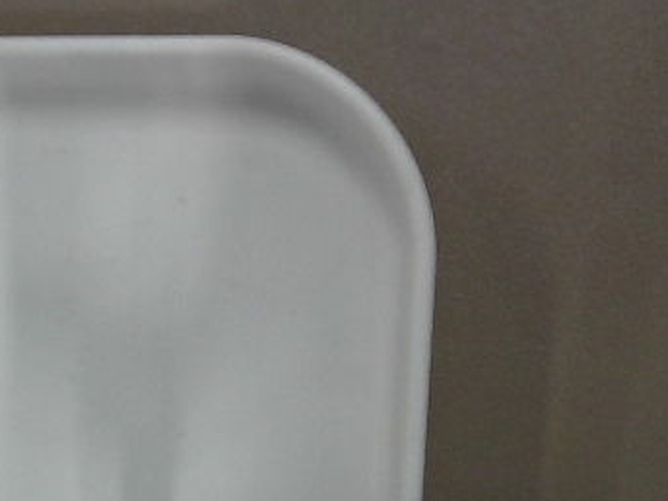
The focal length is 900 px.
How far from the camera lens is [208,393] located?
0.17 metres

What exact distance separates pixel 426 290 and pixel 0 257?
81 mm

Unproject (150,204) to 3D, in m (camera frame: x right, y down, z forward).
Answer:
(-0.034, -0.008, 0.164)

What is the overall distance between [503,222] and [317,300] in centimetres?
3.5

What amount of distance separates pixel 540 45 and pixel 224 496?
98 millimetres

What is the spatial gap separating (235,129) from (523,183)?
0.05 metres

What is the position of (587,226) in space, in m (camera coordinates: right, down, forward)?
(0.042, -0.004, 0.153)

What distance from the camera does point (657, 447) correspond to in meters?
0.16

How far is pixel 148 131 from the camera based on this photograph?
162mm

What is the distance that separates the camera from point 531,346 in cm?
15.7

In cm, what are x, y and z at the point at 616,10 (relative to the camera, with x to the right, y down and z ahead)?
(4.5, -3.8, 14.9)

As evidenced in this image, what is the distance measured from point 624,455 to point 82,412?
0.325 feet

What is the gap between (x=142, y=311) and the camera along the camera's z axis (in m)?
0.17

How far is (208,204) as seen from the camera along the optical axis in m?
0.16

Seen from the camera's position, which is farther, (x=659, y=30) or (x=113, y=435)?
(x=113, y=435)

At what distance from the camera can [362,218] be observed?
15.8cm

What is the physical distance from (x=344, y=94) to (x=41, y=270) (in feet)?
0.22

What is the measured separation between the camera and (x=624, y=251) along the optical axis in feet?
0.50

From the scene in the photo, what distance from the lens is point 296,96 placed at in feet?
0.52
